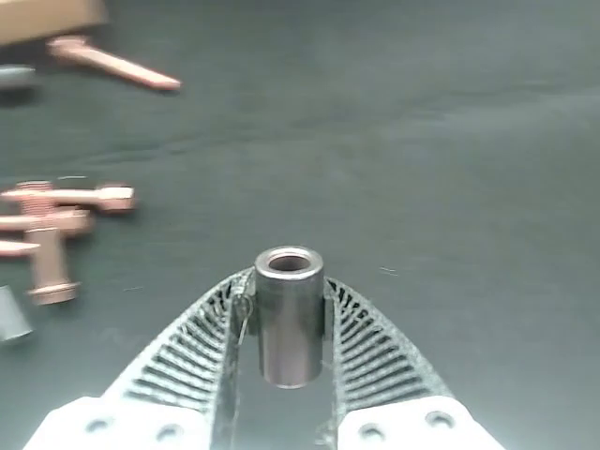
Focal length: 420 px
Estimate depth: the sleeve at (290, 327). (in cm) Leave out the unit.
11.9

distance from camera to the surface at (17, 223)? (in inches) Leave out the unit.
11.0

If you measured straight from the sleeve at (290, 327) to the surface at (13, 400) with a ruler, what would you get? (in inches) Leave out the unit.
9.5

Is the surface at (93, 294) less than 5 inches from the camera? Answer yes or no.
No

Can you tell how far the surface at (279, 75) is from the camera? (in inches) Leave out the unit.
12.4

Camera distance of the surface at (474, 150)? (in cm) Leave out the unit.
30.3

